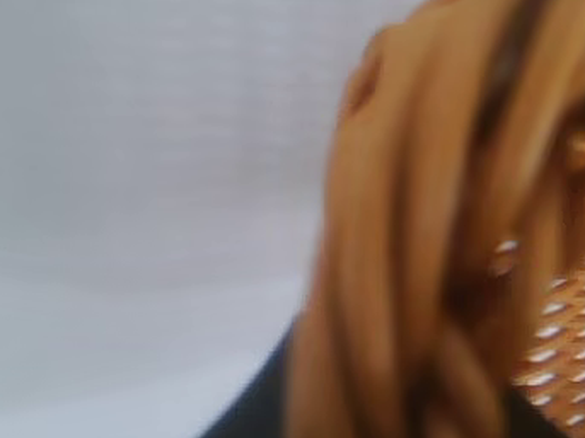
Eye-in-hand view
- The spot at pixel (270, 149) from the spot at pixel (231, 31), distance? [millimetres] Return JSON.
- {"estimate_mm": 33}
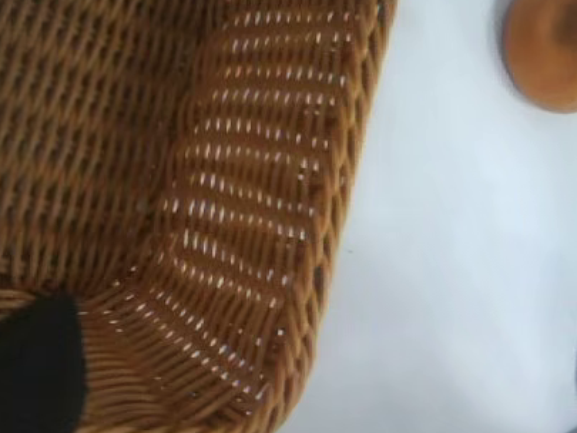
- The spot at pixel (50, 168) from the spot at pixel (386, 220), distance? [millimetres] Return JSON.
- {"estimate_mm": 184}
